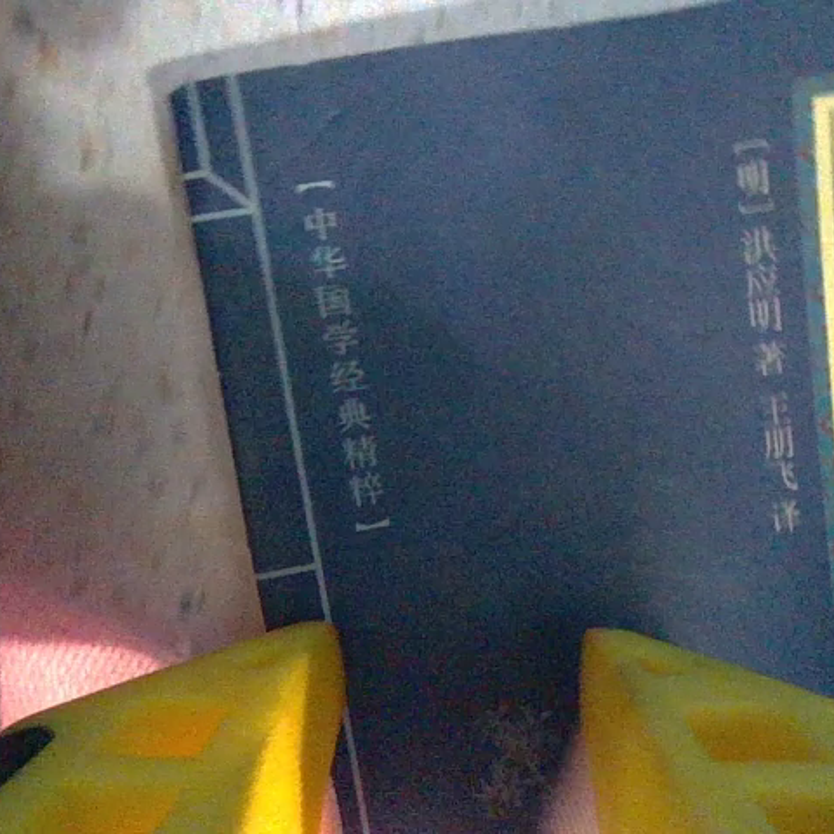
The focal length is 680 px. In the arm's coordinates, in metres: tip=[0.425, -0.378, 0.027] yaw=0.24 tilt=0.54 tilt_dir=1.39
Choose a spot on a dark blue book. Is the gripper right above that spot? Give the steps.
Dark blue book: at (549, 348)
Going straight down, the gripper lands at: (452, 660)
Gap right in the image: about 0.012 m
Gap up in the image: about 0.044 m
Image right, in the arm's axes = (cos(yaw), sin(yaw)) = (cos(0.24), sin(0.24)) = (0.971, 0.238)
Image up, in the arm's axes = (-sin(yaw), cos(yaw)) = (-0.238, 0.971)
Move = gap right * image right + gap up * image up = 0.012 * (0.971, 0.238) + 0.044 * (-0.238, 0.971) = (0.001, 0.046) m
Goal = tip + move = (0.425, -0.378) + (0.001, 0.046) = (0.426, -0.332) m
Distance to move = sqrt(0.001^2 + 0.046^2) = 0.046 m
Lined up (within 0.02 m)? 0.046 >= 0.02, so no
